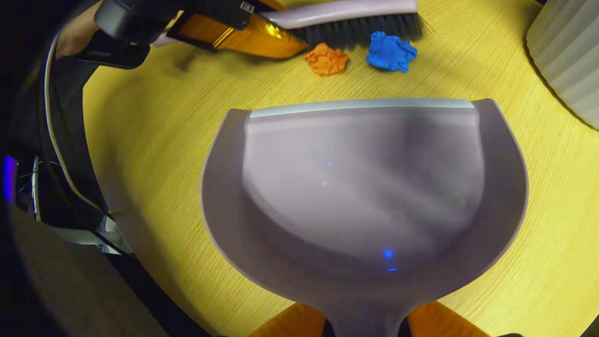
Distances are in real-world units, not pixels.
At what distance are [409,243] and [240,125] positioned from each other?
0.517 ft

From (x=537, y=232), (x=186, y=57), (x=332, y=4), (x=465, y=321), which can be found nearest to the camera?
(x=465, y=321)

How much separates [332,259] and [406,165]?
88 mm

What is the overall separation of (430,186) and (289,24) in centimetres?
19.2

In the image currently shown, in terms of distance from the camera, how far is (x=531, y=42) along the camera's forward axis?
136mm

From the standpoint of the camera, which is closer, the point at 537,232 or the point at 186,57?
the point at 537,232

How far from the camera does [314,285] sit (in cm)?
12.7

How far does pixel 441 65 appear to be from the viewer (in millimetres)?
179

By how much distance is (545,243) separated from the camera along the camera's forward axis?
112 mm

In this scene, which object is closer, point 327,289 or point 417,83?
point 327,289

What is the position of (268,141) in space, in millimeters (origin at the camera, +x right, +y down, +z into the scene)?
(-24, -24, 185)

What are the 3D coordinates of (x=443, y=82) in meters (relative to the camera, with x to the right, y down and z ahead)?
(0.121, -0.090, 0.175)

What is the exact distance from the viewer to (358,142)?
0.545ft

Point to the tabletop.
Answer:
(584, 223)

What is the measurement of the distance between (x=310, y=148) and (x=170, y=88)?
244 millimetres

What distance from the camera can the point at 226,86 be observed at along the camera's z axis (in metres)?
0.245

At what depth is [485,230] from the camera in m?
0.106

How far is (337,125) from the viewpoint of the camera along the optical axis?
172 mm
